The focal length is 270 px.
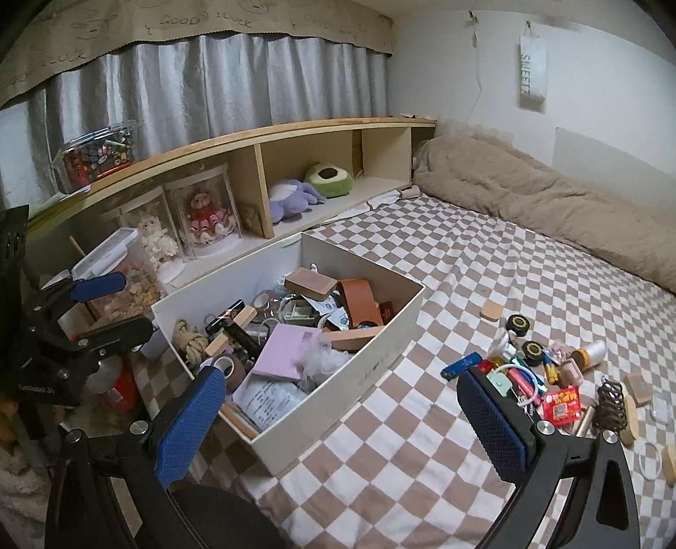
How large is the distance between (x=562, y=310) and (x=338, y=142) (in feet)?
3.297

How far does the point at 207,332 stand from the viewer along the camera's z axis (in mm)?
382

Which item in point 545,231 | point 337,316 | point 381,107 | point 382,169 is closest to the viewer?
point 337,316

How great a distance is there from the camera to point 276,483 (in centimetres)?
24.2

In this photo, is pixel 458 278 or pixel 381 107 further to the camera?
pixel 381 107

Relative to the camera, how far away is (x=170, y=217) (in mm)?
560

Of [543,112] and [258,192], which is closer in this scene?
[258,192]

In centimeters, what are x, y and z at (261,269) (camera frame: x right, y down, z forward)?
(-13.5, -1.0, 47.2)

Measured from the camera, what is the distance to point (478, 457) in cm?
25.4

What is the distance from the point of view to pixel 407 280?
15.57 inches

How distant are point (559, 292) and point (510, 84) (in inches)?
38.59

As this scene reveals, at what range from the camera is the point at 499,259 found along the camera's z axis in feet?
2.138

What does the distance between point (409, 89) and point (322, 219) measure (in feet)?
3.232

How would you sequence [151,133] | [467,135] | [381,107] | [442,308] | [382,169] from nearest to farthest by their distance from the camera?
[442,308]
[151,133]
[467,135]
[382,169]
[381,107]

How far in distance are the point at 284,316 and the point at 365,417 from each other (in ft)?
0.647

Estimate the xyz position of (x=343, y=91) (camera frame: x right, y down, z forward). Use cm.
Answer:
(2.2, -83.4, 104.6)

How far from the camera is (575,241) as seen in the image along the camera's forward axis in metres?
0.691

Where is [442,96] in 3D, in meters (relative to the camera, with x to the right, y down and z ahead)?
(0.507, -0.895, 1.083)

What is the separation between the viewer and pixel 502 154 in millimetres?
847

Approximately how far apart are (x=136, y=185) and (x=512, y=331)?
0.848 meters

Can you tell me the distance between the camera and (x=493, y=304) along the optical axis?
1.673ft

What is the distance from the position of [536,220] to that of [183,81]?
1.258 m

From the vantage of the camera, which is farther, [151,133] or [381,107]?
[381,107]
